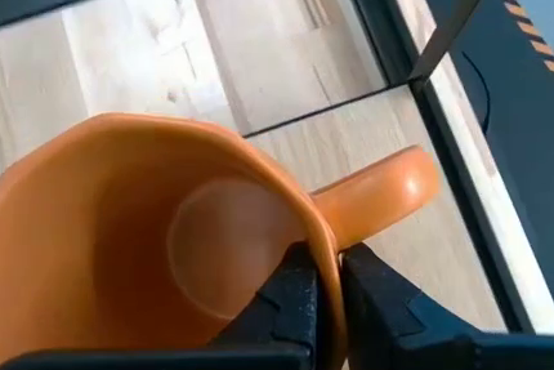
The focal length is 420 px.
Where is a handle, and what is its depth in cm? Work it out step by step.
Pixel: (382, 195)
Endpoints: (366, 167), (394, 223)
Size in the image = sqrt((394 - 366)**2 + (223 - 167)**2) = 63 px
Actual size ~ 1.6 cm
Depth = focal length * actual size / size in the image = 420 * 1.6 / 63 = 10.7 cm
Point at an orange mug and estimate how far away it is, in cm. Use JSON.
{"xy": [124, 253], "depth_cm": 13.1}
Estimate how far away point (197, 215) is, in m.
0.140
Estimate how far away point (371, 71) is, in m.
0.262
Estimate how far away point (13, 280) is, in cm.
9.7
